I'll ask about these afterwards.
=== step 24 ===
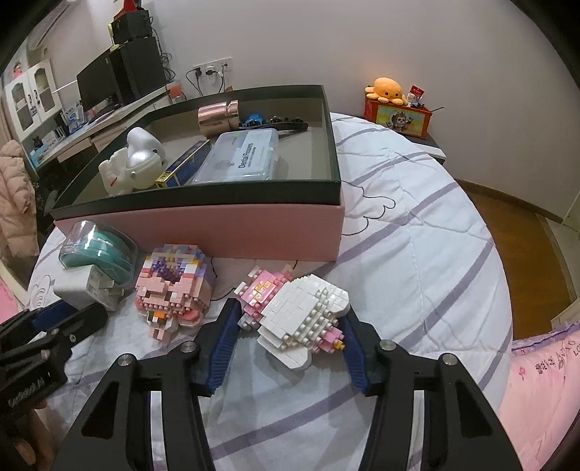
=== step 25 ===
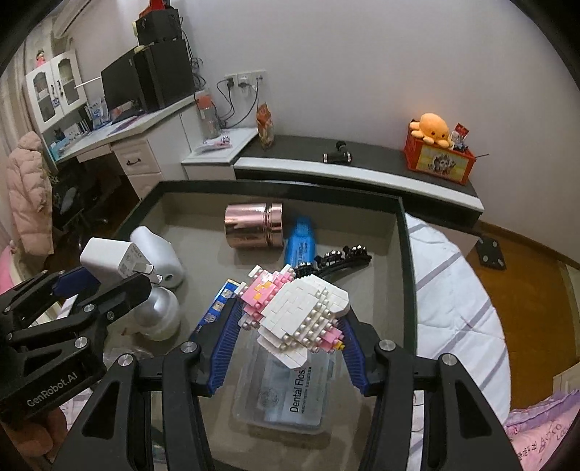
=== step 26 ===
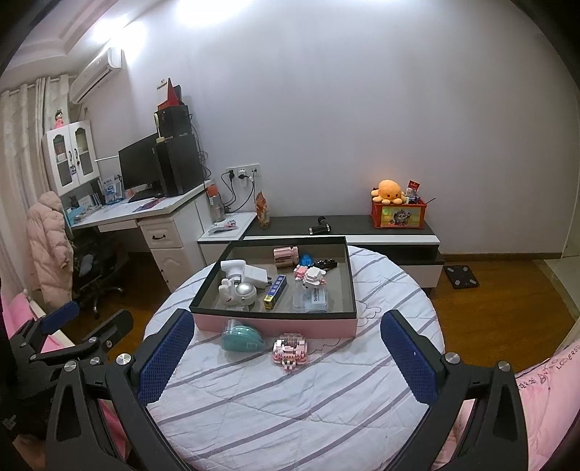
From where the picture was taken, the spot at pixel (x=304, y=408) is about 237 mm away.
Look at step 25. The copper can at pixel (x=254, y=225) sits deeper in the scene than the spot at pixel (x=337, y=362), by 47 mm.
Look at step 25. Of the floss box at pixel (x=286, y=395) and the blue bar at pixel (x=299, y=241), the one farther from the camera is the blue bar.
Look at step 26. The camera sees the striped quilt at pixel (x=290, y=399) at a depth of 253 mm.
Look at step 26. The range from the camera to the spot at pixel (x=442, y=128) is 1024 mm.
